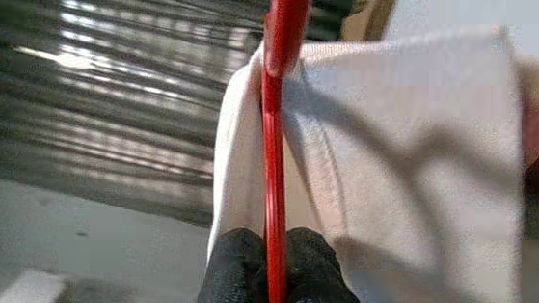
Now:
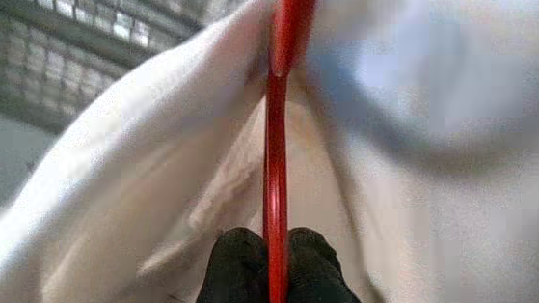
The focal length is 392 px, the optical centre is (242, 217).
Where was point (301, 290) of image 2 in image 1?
on the gripper
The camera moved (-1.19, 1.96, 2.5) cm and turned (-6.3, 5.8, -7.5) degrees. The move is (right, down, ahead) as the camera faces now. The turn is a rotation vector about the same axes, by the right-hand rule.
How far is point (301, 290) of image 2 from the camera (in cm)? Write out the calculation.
In image 1: it moves with the camera, so can't triangulate
Estimated depth ≈ 7.0 cm
